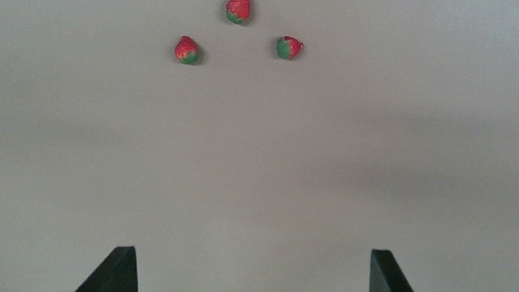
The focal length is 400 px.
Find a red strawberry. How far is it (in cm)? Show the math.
Position in the image: (188, 50)
Edge pixels: (179, 43), (196, 60)
Apparent size = sqrt((196 - 179)**2 + (60 - 43)**2) = 24 px
True size ~ 3.2 cm
Distance from the camera = focal length * true size / apparent size = 400 * 3.2 / 24 = 53.3 cm
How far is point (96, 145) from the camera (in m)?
0.587
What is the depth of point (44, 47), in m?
0.546
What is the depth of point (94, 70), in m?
0.557
